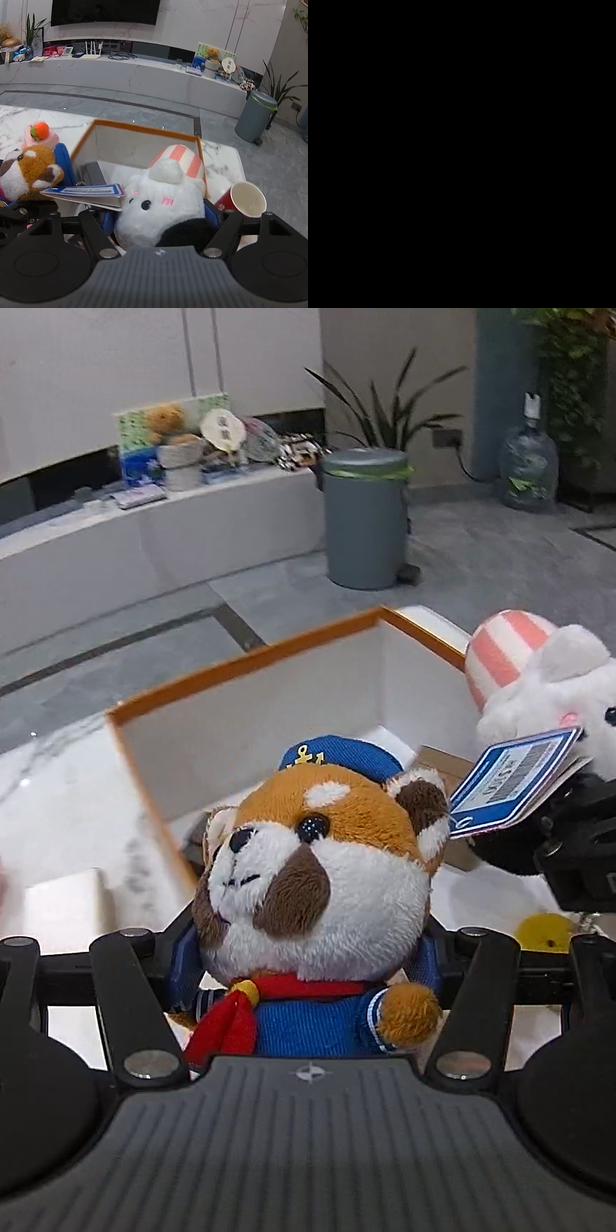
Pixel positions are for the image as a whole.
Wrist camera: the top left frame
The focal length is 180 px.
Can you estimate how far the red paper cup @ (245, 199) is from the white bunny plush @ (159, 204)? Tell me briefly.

~0.259 metres

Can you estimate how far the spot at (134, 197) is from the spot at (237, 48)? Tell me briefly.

~1.826 metres

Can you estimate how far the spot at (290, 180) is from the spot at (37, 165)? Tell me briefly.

~1.485 metres

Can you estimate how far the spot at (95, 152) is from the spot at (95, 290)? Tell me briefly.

~0.358 metres

